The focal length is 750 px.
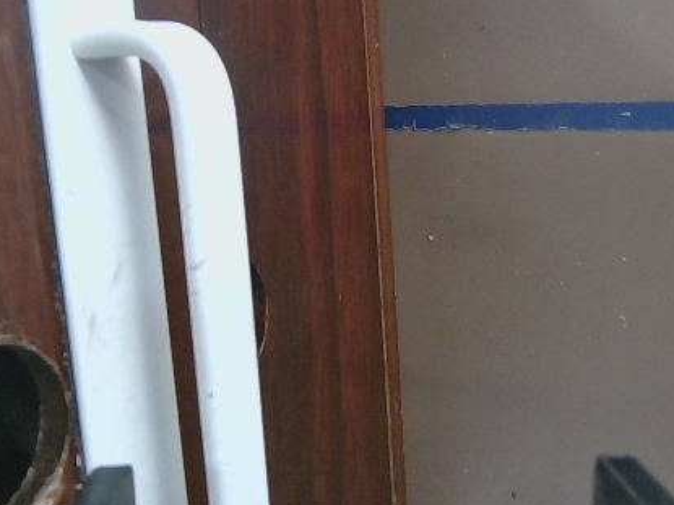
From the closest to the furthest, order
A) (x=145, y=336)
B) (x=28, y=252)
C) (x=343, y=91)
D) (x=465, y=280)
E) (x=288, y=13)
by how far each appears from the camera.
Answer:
(x=28, y=252)
(x=145, y=336)
(x=288, y=13)
(x=343, y=91)
(x=465, y=280)

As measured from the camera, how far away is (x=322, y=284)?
0.872 feet

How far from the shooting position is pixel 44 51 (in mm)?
147

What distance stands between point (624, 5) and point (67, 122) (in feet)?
0.628

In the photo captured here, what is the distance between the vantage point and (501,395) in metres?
0.306

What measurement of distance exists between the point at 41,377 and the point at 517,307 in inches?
7.44

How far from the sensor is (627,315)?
0.906 ft

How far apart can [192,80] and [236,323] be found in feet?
0.165

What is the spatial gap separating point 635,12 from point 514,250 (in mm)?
94

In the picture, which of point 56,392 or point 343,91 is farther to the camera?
point 343,91

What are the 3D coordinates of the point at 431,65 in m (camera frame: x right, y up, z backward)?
(0.036, 0.072, -0.290)

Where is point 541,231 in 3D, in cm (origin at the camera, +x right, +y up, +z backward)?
(7.6, 0.8, -28.4)

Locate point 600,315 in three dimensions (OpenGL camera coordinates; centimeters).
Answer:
(9.5, -2.3, -28.1)

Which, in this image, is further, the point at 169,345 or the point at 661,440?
the point at 661,440

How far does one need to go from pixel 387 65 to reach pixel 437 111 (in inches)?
1.10

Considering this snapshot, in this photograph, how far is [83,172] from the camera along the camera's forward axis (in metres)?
0.157

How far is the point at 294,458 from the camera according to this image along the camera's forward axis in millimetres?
255

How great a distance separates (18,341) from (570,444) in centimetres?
21.8

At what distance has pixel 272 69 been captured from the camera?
0.229 metres

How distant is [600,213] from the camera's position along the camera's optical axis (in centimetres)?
27.3

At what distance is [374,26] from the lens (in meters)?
0.291

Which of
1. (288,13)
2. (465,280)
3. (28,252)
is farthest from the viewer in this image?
(465,280)

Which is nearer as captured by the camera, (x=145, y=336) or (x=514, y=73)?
(x=145, y=336)
